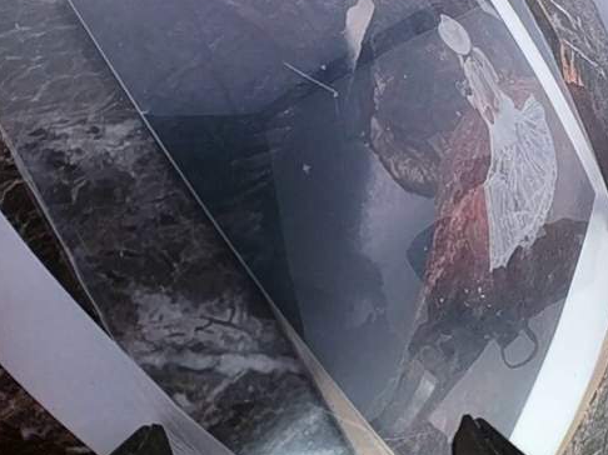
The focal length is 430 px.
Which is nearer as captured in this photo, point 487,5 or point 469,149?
point 469,149

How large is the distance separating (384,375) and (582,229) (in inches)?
7.33

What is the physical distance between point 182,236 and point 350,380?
6.8 centimetres

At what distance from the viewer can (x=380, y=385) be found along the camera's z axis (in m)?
0.133

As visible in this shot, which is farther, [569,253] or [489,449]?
[569,253]

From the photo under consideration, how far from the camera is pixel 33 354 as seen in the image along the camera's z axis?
0.277 ft

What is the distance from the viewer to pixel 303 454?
11.7 centimetres

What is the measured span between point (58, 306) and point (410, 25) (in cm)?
16.7

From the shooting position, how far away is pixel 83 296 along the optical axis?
0.093 metres

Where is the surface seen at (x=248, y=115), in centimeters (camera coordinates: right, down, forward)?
(-1.6, -3.2, 12.1)

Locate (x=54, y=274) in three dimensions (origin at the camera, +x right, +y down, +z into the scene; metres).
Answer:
(-0.059, 0.011, 0.090)

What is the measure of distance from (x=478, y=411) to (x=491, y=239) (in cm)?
7.4

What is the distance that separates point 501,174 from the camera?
0.605 ft

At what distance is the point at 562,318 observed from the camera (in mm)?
204

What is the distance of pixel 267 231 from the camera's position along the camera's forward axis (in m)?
0.119

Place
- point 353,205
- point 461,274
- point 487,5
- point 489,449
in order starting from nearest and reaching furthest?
point 489,449 → point 353,205 → point 461,274 → point 487,5

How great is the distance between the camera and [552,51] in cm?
25.6

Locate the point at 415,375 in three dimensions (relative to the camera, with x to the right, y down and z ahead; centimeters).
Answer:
(3.9, 5.2, 14.1)

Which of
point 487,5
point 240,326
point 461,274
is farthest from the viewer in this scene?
point 487,5

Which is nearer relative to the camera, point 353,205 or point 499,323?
point 353,205

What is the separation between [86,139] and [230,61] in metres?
0.048

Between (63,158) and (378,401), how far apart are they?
0.119 m

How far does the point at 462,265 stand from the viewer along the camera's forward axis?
6.31 inches
